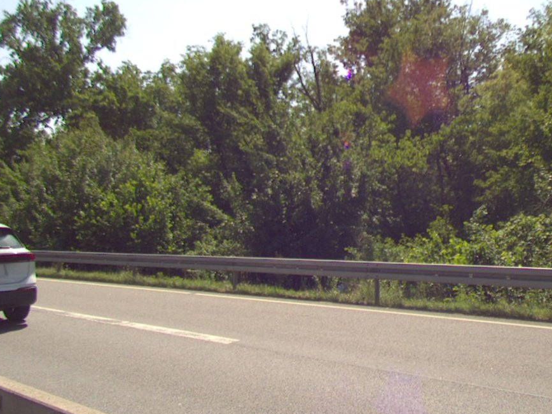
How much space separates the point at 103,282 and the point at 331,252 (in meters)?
9.98

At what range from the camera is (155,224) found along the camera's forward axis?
2309 cm

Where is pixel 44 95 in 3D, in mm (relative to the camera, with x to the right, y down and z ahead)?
(-15833, -7468, 45546)

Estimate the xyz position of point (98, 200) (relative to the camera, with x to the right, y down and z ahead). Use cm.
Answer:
(-640, -21, 2389)

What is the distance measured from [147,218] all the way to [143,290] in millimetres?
7472

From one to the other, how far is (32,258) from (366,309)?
566 cm

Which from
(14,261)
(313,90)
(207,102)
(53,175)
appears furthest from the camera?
(313,90)

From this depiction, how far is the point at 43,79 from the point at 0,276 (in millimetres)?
43729

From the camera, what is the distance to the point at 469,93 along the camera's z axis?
101 feet

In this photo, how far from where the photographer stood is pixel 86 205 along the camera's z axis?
2447 centimetres

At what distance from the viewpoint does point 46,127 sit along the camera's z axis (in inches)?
2201

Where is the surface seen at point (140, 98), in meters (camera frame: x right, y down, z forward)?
(-7.68, -6.08, 37.52)

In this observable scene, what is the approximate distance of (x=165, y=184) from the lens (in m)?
29.5

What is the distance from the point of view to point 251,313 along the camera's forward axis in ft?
36.4

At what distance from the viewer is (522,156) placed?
72.5ft

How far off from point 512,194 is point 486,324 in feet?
44.0

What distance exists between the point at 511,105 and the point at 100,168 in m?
19.4

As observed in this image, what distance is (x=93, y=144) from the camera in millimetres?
28231

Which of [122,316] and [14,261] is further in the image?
[122,316]

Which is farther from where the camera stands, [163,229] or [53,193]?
[53,193]

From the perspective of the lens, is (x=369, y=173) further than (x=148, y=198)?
No

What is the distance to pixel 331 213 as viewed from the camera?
18.0 m

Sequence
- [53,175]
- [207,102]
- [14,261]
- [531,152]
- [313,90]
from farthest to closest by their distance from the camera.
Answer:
1. [313,90]
2. [207,102]
3. [53,175]
4. [531,152]
5. [14,261]
